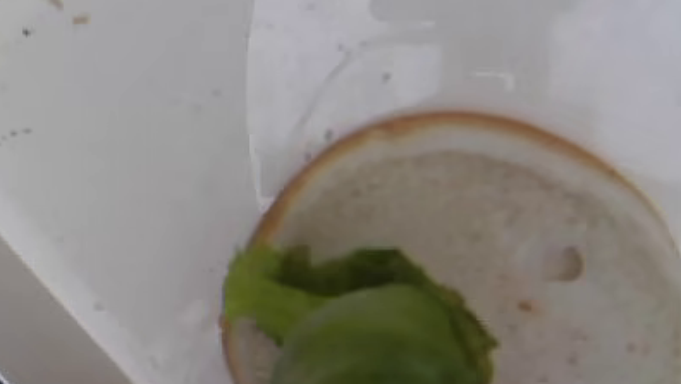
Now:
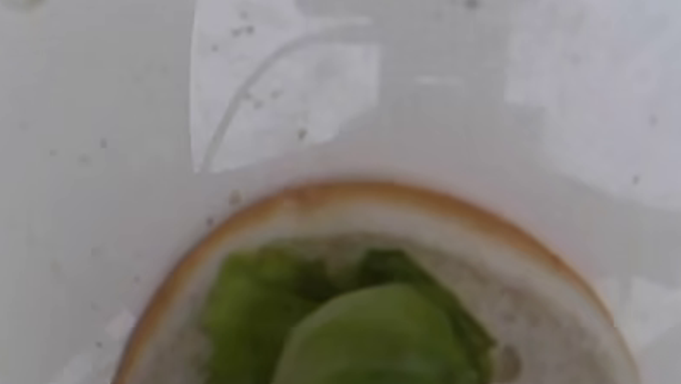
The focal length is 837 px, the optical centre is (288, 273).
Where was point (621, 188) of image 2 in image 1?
[665, 110]
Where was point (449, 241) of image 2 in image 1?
[517, 157]
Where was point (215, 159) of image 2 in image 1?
[312, 102]
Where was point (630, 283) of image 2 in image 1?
[676, 194]
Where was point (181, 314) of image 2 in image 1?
[287, 232]
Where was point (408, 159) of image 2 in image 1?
[478, 93]
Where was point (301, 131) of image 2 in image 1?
[386, 74]
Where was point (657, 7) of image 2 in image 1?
out of view
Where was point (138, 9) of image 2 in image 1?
out of view
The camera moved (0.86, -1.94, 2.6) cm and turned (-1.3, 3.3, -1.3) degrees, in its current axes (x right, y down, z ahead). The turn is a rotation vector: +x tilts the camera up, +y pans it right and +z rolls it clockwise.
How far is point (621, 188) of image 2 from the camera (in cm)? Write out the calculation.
Same point in image 1: (665, 110)
Lens distortion: small
With the camera's turn undone = (665, 110) rotated by (1.3, -3.3, 1.3) degrees = (614, 102)
Parallax in y = 102 - 188 = -86 px
Pixels from centre = 102 - 273 = -171 px
Depth = (focal length · move down - pixels from centre · move ahead) / parallax = (837 · (-1.94) - (-171) · 2.6) / (-86) = (-1623.78 - (-444.6)) / (-86) = -1179.18 / (-86) = 13.7 cm
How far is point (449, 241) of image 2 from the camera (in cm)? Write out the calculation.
Same point in image 1: (517, 157)
Lens distortion: small
With the camera's turn undone = (517, 157) rotated by (1.3, -3.3, 1.3) degrees = (469, 144)
Parallax in y = 144 - 241 = -97 px
Pixels from centre = 144 - 273 = -129 px
Depth = (focal length · move down - pixels from centre · move ahead) / parallax = (837 · (-1.94) - (-129) · 2.6) / (-97) = (-1623.78 - (-335.4)) / (-97) = -1288.38 / (-97) = 13.3 cm
